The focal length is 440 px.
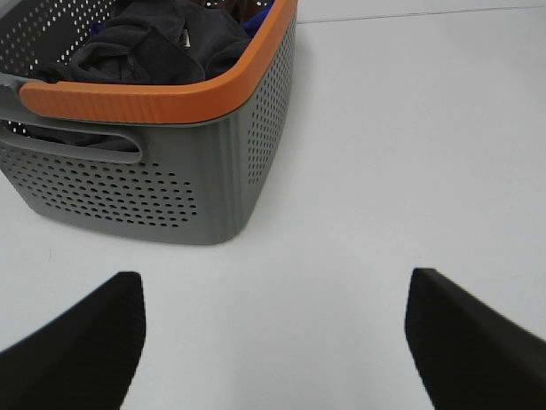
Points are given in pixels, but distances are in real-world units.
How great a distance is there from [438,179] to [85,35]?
43.9 cm

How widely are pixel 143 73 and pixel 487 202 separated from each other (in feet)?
1.279

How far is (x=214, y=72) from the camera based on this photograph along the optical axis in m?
0.471

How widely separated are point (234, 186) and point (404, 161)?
0.224 meters

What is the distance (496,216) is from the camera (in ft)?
1.463

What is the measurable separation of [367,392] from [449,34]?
1.821 feet

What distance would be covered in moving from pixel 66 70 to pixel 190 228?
214 millimetres

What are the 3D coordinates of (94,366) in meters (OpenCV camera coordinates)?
(-0.036, 0.033, 0.092)

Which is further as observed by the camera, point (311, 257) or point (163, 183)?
point (311, 257)

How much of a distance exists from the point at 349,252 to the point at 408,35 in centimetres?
41.3

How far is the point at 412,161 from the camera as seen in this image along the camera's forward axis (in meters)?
0.495

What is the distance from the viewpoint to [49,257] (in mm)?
415

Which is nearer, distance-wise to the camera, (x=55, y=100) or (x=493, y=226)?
(x=55, y=100)

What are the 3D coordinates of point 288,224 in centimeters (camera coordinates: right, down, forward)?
(1.5, 2.0, 43.9)

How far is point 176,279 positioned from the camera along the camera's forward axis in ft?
1.314

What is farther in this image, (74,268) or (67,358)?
(74,268)

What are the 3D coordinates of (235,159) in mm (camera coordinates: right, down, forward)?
(-29, -36, 340)

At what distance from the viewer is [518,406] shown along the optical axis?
0.073 m

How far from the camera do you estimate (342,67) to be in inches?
24.12

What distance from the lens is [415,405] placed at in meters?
0.335

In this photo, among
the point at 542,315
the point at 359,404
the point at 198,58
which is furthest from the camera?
the point at 198,58

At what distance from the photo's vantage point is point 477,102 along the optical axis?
22.07 inches

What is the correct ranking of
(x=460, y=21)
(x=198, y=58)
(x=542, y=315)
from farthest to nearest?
(x=460, y=21) → (x=198, y=58) → (x=542, y=315)
